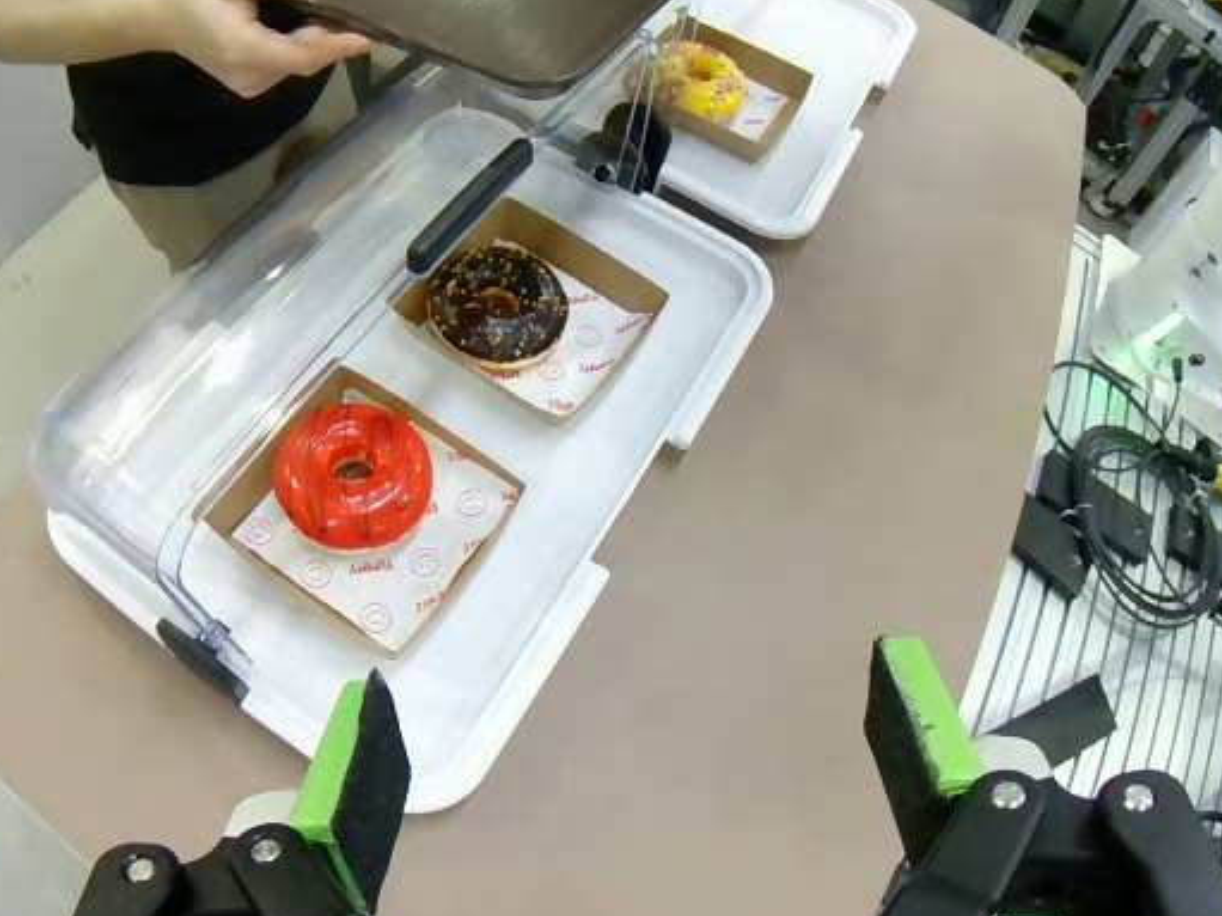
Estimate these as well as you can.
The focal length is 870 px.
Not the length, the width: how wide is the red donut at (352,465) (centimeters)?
9 cm
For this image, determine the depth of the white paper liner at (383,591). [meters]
0.48 m
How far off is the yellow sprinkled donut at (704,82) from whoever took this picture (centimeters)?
71 cm
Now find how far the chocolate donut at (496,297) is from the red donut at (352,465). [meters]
0.15 m
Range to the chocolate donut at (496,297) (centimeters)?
57 cm
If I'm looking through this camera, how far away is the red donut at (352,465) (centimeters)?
50 cm
